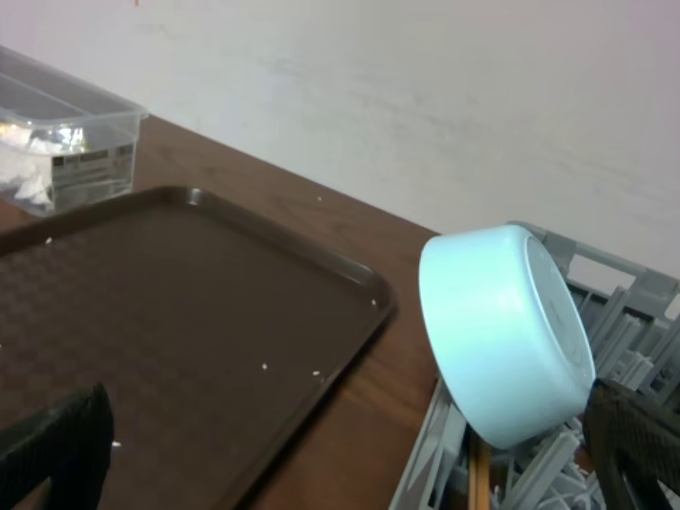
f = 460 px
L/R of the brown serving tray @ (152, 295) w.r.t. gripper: left
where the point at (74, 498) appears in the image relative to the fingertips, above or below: below
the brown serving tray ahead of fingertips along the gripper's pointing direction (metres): 0.25
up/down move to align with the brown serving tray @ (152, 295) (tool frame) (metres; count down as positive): 0.12
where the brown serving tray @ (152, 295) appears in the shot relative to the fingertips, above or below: above
